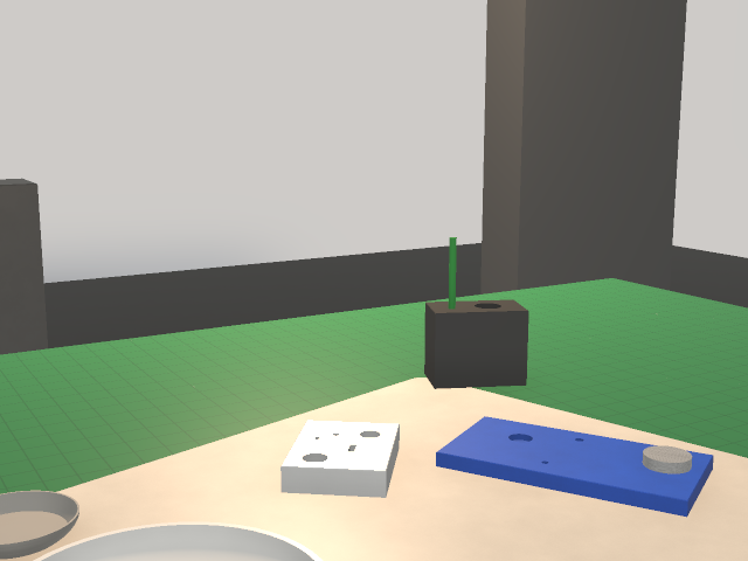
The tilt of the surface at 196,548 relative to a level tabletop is 36 degrees.
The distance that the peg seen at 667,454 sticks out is 0.7 cm.
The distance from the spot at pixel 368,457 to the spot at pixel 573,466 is 13.2 cm.
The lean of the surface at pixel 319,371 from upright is 90 degrees.
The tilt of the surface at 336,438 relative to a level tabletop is 0 degrees.
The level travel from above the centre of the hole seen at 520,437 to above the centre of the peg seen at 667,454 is 10.0 cm.
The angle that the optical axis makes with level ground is 11 degrees.
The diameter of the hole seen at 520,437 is 1.7 cm.
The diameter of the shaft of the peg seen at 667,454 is 3.0 cm.
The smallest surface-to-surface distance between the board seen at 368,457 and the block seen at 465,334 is 14.3 cm.
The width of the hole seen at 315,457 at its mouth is 1.7 cm.
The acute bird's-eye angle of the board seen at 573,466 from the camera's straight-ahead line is 61 degrees.
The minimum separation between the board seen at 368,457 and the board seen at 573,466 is 2.8 cm.
